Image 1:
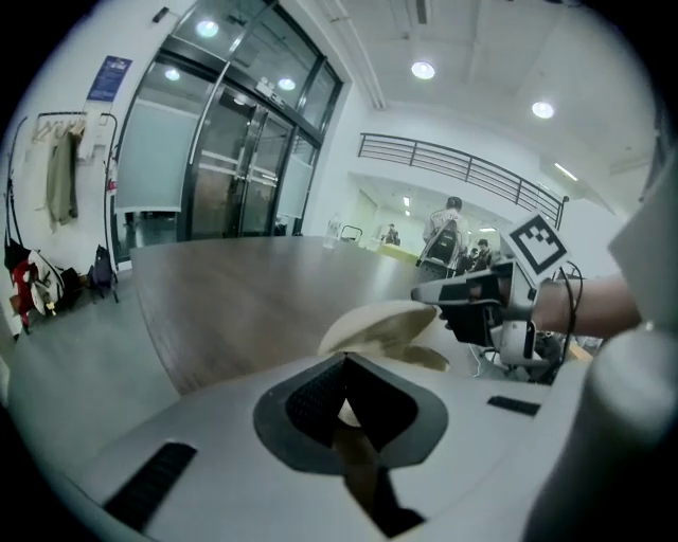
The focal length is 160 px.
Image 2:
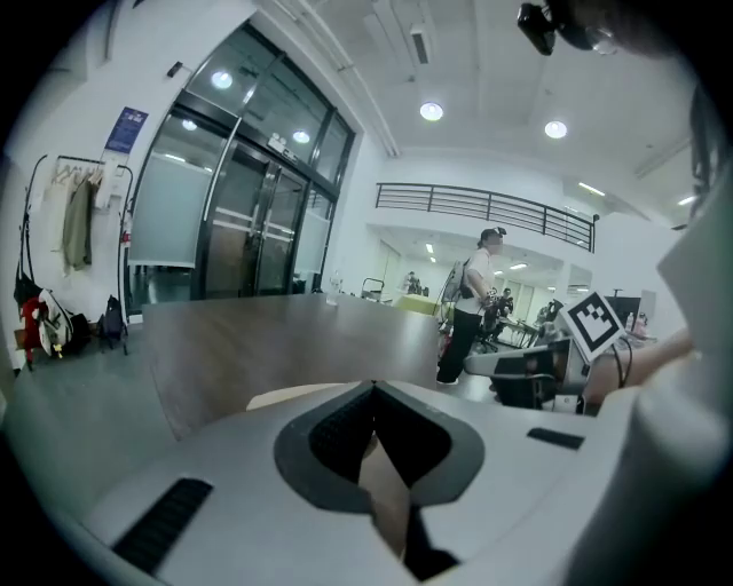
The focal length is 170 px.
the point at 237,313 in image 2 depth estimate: 0.49 meters.
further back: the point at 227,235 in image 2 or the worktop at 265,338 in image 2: The point at 227,235 in image 2.
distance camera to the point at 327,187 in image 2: 3.36 meters.
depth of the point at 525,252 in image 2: 3.21 meters.
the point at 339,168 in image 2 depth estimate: 3.66 meters.
